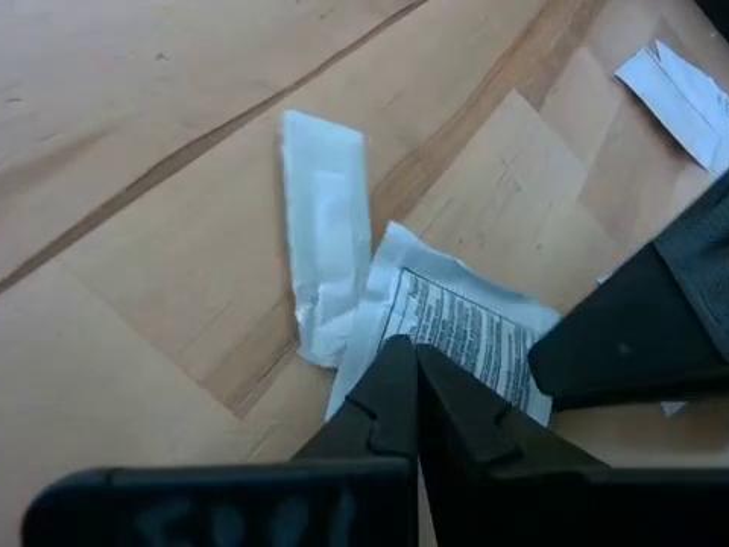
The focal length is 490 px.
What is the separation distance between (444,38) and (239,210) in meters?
0.088

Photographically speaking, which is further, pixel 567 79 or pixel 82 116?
pixel 567 79

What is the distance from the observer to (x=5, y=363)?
0.222ft

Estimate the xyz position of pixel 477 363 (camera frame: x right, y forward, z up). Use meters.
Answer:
(0.025, 0.109, -0.020)

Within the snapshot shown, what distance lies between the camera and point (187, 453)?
7.5 cm

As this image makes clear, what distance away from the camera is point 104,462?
0.069 meters

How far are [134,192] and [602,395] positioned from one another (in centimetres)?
10.2

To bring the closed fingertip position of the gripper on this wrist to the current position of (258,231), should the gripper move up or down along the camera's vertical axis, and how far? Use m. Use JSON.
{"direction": "up", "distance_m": 0.028}

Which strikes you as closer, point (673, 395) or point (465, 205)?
point (673, 395)

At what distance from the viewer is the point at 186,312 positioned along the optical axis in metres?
0.082

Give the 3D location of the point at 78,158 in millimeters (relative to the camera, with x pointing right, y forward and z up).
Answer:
(-47, 81, 19)

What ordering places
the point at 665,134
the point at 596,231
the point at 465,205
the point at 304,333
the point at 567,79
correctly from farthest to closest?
the point at 665,134 > the point at 567,79 > the point at 596,231 > the point at 465,205 > the point at 304,333

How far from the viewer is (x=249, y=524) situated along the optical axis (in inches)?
1.43

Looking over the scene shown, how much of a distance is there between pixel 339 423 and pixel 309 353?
0.95 inches

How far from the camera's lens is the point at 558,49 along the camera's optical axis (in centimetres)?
17.3

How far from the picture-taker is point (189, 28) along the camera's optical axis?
0.100m

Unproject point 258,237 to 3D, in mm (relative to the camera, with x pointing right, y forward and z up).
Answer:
(-20, 93, 7)

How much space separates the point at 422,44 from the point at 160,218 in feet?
0.298

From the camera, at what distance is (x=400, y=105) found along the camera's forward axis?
0.407 feet

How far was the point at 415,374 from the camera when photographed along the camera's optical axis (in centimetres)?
8.8

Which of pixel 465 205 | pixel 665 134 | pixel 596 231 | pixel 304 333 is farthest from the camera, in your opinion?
pixel 665 134

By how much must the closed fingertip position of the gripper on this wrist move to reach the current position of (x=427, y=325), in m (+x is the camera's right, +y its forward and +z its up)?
(0.002, -0.003, 0.009)

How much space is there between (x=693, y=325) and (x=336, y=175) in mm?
78

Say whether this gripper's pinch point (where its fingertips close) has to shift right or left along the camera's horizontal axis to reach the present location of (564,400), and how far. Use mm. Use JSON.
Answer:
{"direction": "right", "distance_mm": 34}

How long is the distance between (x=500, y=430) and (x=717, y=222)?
6.3 cm

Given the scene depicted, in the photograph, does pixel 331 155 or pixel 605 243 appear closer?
pixel 331 155

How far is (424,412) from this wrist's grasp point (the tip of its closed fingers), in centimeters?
2.4
